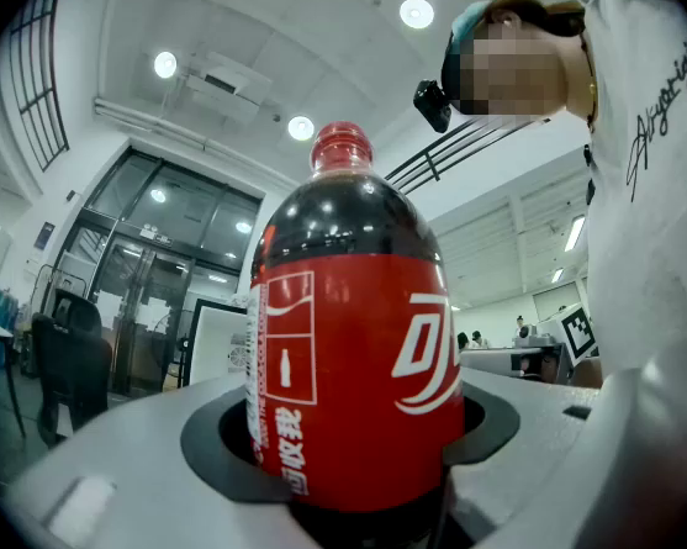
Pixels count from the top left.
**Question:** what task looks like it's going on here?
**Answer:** Gripping a soda bottle

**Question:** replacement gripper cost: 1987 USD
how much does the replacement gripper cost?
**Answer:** The replacement gripper costs 1987 USD.

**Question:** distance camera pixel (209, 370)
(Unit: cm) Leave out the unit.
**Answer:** 65

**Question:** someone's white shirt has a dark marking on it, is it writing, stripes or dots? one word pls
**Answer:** Writing

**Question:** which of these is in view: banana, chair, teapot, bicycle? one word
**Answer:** Chair

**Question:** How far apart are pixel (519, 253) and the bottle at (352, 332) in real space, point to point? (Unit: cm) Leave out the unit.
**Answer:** 416

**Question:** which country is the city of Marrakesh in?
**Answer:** Marrakesh is in Morocco.

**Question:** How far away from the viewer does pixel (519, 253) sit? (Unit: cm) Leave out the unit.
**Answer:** 259

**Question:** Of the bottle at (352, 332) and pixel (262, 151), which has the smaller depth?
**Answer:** bottle at (352, 332)

